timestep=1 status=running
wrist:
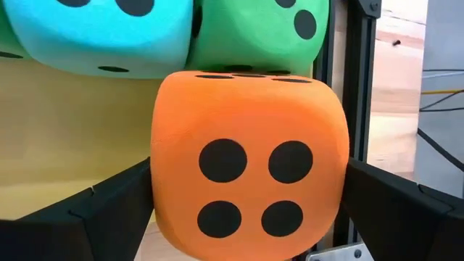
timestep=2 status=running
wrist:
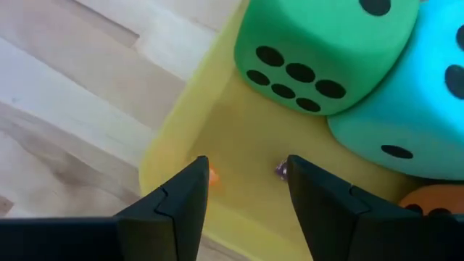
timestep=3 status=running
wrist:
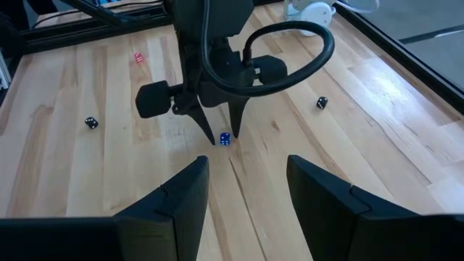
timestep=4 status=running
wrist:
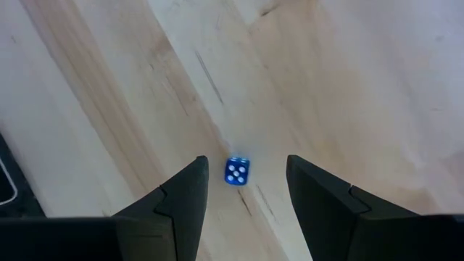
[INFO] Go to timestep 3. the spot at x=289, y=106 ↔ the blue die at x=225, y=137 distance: 11.9 centimeters
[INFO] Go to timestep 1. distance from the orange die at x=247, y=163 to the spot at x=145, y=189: 4.0 centimeters
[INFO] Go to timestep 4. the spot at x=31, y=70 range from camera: 16.3 centimeters
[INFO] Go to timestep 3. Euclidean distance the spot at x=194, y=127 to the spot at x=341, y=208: 31.9 centimeters
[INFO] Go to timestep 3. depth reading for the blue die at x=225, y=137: 35.2 centimeters
